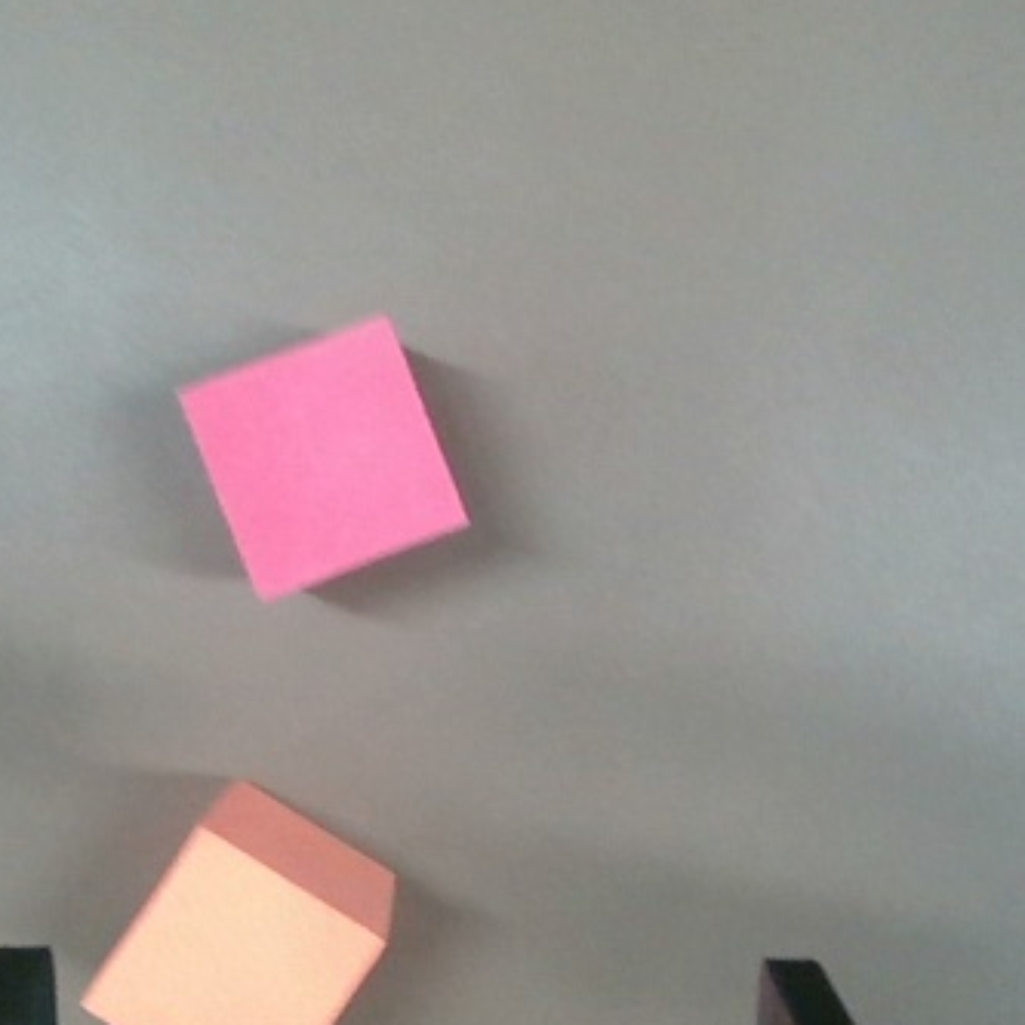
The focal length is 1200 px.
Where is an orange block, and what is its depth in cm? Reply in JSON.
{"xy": [238, 949], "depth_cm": 31.9}
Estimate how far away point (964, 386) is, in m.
0.381
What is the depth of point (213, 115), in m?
0.366
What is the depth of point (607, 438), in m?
0.377
